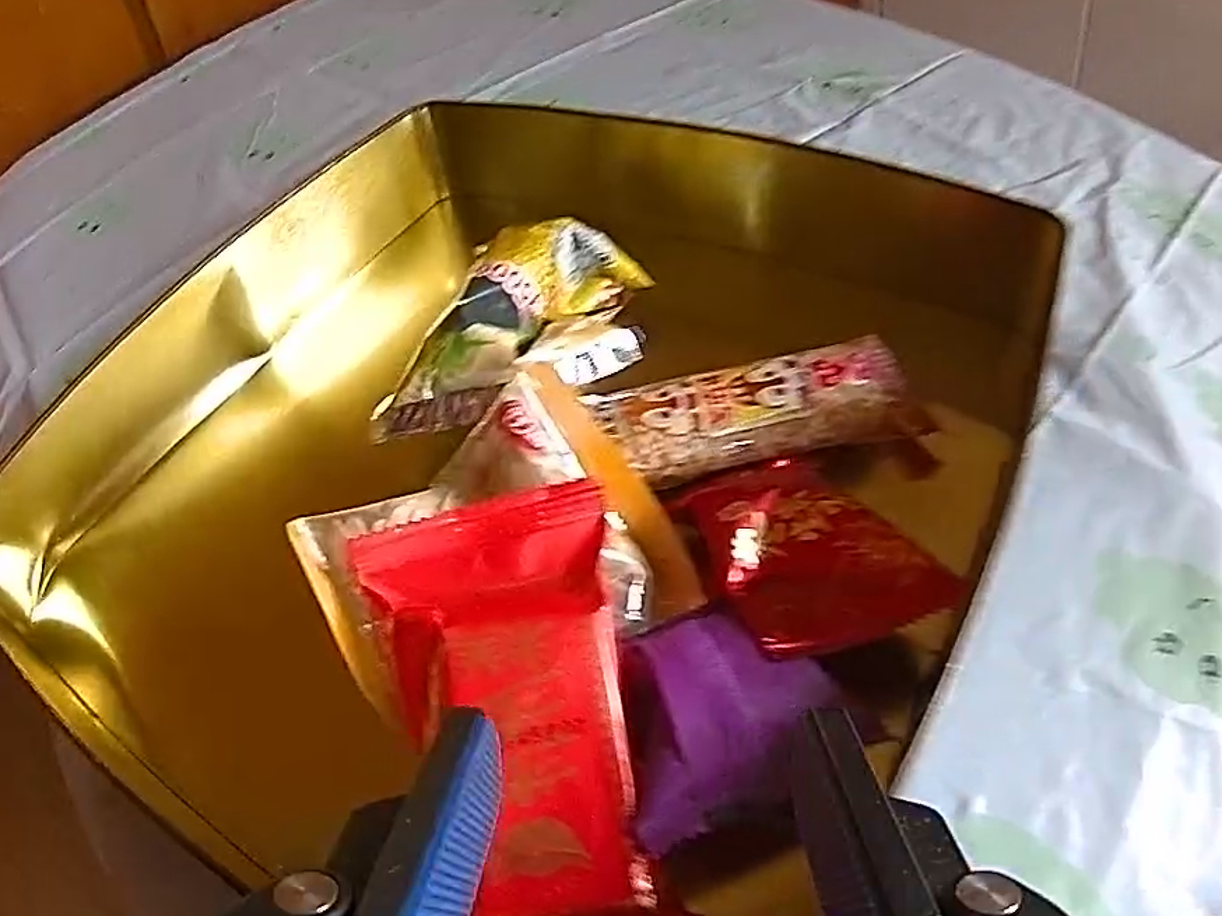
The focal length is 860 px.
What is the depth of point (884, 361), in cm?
24.9
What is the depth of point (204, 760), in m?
0.21
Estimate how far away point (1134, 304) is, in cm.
28.6
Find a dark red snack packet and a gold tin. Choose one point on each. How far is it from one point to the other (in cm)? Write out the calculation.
Dark red snack packet: pixel (806, 567), depth: about 20.8 cm
Gold tin: pixel (122, 554), depth: about 26.1 cm
Difference in the image plane: about 22.2 cm
Depth difference = 26.1 - 20.8 = 5.3 cm
Total distance = sqrt(difference in the image plane^2 + depth difference^2) = sqrt(22.2^2 + 5.3^2) = 22.8 cm
